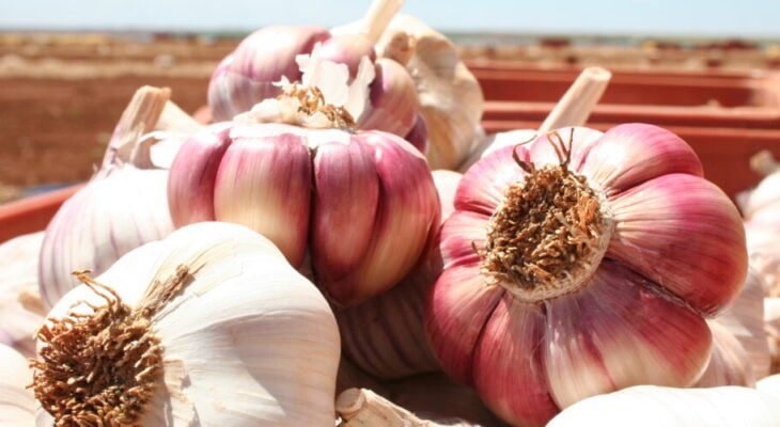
Query: I need to know which is nearer the camera, pixel (359, 338) or the garlic bulb at pixel (583, 268). Tell me briefly.
Result: The garlic bulb at pixel (583, 268) is nearer the lens.
Query: Does the gap between the lens and the purple striped garlic bulb at pixel (313, 184) exceed 4 inches? Return a boolean.
Result: True
Query: what depth is the garlic clove at pixel (390, 221) at
Tell me briefly.
Result: Estimated at 9.9 inches.
